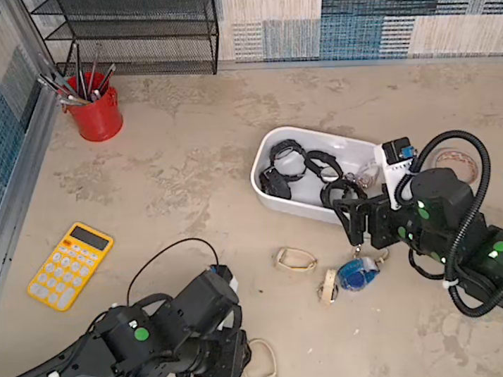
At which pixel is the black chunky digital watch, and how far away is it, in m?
(272, 183), 0.962 m
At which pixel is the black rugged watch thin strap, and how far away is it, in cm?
(288, 158), 106.9 cm
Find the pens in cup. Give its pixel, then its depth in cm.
(77, 90), 106.7 cm
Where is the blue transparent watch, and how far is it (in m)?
(355, 274), 0.854 m
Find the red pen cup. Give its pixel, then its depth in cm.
(101, 120), 110.3 cm
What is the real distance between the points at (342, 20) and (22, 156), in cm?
75.4
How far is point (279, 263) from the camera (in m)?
0.902
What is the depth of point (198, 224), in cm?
98.2
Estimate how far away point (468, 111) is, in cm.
115.2
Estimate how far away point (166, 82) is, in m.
1.207
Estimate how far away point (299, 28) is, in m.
1.205
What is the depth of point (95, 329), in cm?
57.0
